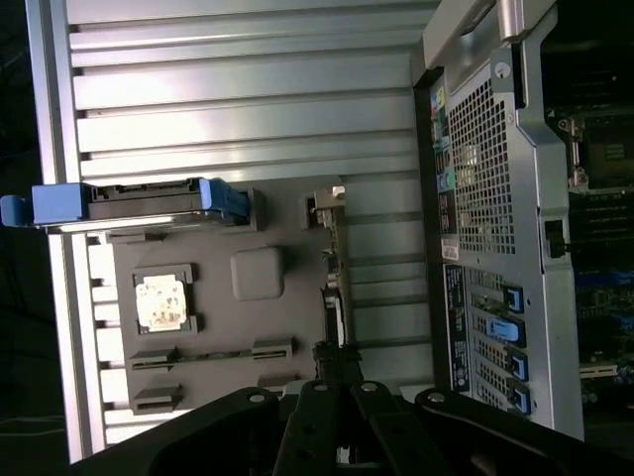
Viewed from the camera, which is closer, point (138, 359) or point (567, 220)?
point (567, 220)

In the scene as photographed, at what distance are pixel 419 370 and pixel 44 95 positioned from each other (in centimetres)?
44.3

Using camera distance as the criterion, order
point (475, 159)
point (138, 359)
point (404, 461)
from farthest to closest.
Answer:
point (138, 359)
point (475, 159)
point (404, 461)

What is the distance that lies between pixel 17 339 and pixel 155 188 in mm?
1316

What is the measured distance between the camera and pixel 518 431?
0.283 feet

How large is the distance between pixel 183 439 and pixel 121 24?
0.408 m

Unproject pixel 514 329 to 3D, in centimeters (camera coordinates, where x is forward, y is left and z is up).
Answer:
(23.3, -11.9, -5.2)

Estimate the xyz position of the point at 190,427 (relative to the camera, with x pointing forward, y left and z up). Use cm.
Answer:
(8.7, 2.8, -4.1)

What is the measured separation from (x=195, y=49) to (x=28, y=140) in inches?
44.16

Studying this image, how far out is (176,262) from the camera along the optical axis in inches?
14.21

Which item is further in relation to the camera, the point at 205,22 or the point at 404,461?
the point at 205,22

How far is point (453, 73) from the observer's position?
300 mm

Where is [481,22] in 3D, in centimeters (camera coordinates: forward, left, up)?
(24.0, -10.3, 13.7)

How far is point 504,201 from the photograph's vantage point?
24.1cm

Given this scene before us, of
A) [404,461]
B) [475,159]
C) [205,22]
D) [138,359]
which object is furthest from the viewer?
[205,22]

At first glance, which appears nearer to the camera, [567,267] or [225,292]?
[567,267]

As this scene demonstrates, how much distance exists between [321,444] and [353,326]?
0.301 meters

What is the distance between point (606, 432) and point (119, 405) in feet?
1.434

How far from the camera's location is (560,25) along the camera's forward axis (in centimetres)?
30.7

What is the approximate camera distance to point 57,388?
3.938 ft

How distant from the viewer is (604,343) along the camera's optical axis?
35.8 cm

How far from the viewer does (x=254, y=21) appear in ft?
1.198

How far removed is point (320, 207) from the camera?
246 millimetres
